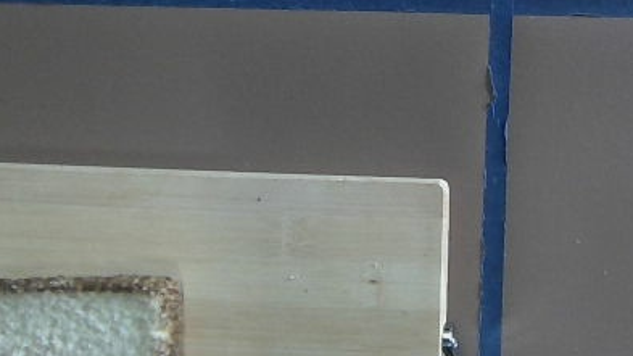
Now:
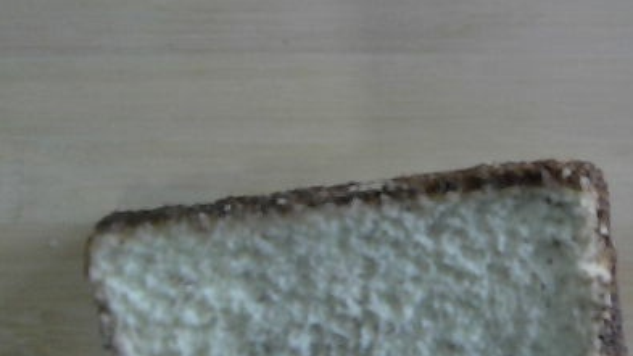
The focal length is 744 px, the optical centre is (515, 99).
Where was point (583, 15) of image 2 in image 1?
[182, 190]
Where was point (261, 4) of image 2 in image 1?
[24, 176]
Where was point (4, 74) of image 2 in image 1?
out of view
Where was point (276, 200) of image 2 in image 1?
[11, 286]
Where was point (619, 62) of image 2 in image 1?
[198, 215]
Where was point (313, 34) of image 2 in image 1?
[48, 194]
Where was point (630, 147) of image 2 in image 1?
[201, 259]
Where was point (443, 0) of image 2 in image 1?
[114, 179]
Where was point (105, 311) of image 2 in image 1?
out of view
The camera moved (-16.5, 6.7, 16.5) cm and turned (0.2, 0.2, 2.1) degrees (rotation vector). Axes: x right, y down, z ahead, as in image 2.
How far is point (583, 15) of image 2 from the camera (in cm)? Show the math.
Same point in image 1: (182, 190)
Lens distortion: small
Without the rotation = (182, 190) rotated by (-0.2, -0.2, -2.1) degrees = (182, 205)
Shift in x = 182 - 583 = -401 px
Pixels from centre = 182 - 515 = -333 px
Depth = (focal length × move right - pixels from centre × move ahead) / shift = (744 × (-16.5) - (-333) × 16.5) / (-401) = (-12276 - (-5494.5)) / (-401) = -6781.5 / (-401) = 16.9 cm
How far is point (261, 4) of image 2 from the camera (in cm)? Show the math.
Same point in image 1: (24, 176)
Lens distortion: small
Without the rotation = (24, 176) rotated by (-0.2, -0.2, -2.1) degrees = (23, 197)
Shift in x = 23 - 261 = -238 px
Pixels from centre = 23 - 515 = -492 px
Depth = (focal length × move right - pixels from centre × move ahead) / shift = (744 × (-16.5) - (-492) × 16.5) / (-238) = (-12276 - (-8118)) / (-238) = -4158 / (-238) = 17.5 cm
